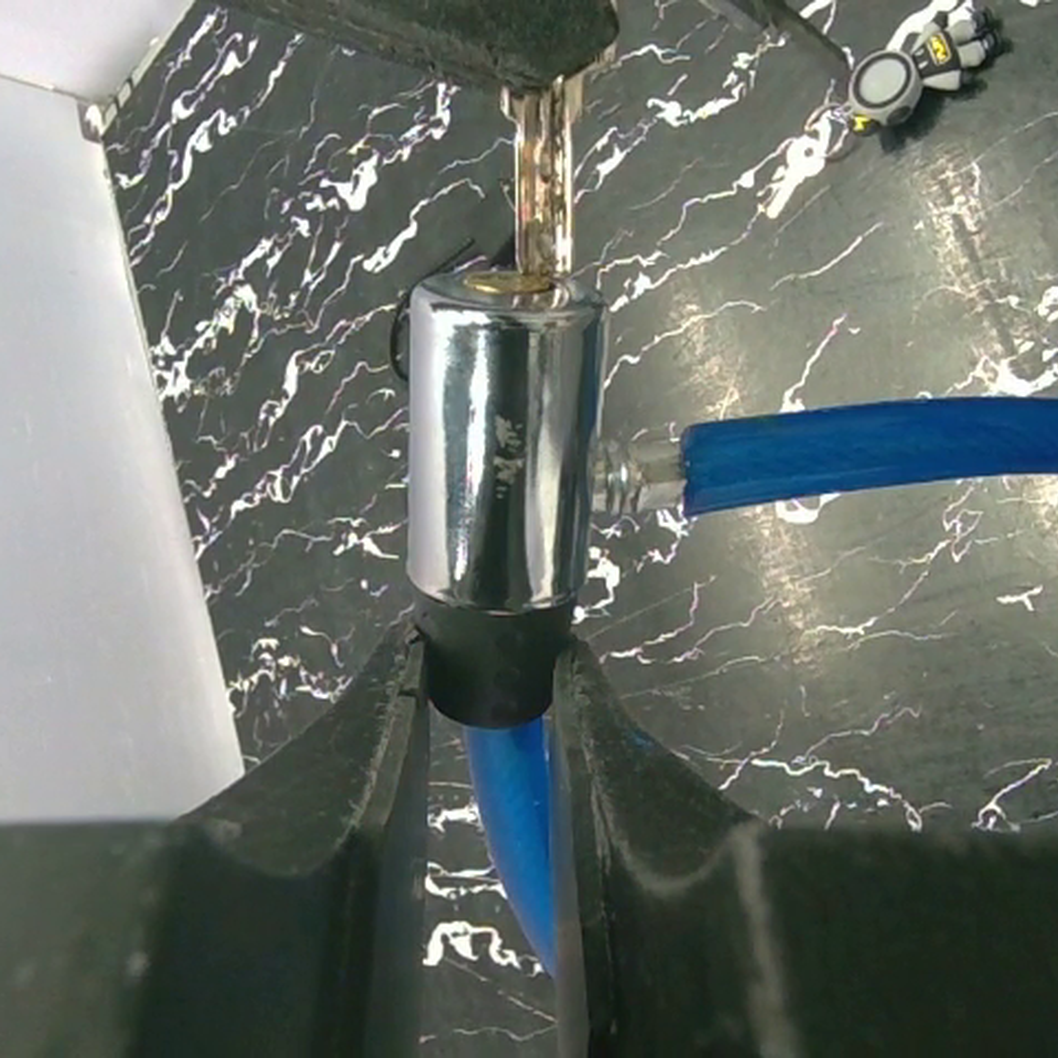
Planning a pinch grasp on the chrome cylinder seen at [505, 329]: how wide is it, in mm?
~23 mm

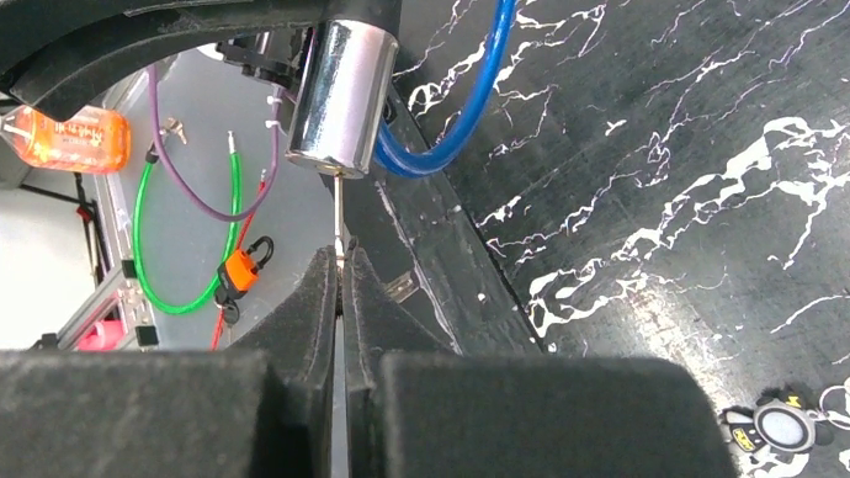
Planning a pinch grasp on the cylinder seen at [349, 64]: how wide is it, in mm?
~23 mm

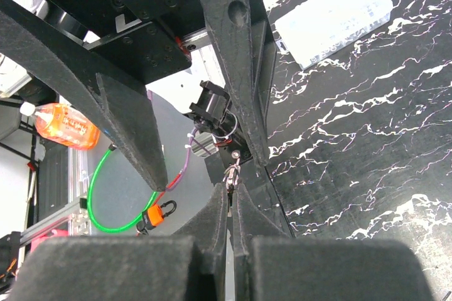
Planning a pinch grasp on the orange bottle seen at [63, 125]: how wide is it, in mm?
~103 mm

